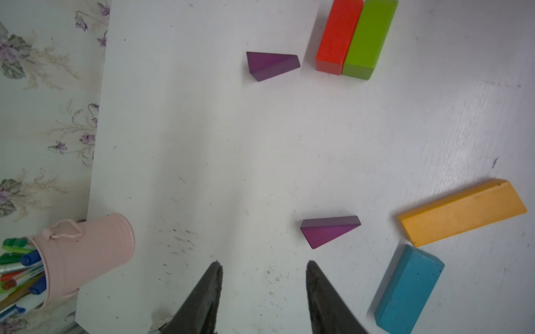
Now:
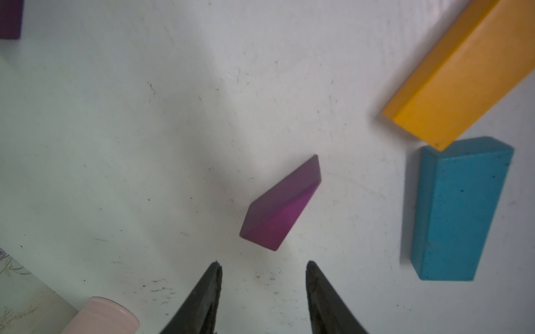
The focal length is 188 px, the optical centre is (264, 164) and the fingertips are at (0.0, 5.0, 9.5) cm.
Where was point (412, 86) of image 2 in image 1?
[414, 212]
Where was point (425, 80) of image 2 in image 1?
[420, 212]
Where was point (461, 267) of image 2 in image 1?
[402, 326]
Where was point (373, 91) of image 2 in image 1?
[397, 205]
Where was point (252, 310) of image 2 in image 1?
[239, 300]
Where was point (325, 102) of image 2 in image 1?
[374, 195]
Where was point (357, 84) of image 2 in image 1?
[392, 197]
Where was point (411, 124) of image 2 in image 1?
[408, 226]
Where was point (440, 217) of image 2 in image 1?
[403, 284]
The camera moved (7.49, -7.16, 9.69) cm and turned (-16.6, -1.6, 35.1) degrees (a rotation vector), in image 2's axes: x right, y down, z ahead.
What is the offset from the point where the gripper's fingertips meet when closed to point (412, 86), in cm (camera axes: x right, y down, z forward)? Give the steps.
Same point in image 1: (414, 212)
Lens distortion: small, but non-square pixels can throw off triangulation
Depth ≈ 8.4 cm
Right of the camera ≈ 6.6 cm
Down from the camera ≈ -3.3 cm
Offset = (right, down, depth) - fingertips = (6.6, -3.3, 8.4) - (0.0, 5.0, 9.5) = (6.6, -8.3, -1.1) cm
Between the fingers? no
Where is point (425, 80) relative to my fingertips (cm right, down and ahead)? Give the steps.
Same point in image 1: (420, 212)
Lens distortion: small, but non-square pixels can throw off triangulation
Depth ≈ 7.9 cm
Right of the camera ≈ 6.8 cm
Down from the camera ≈ -3.3 cm
Offset = (right, down, depth) - fingertips = (6.8, -3.3, 7.9) - (0.0, 5.0, 9.5) = (6.8, -8.3, -1.6) cm
Between the fingers? no
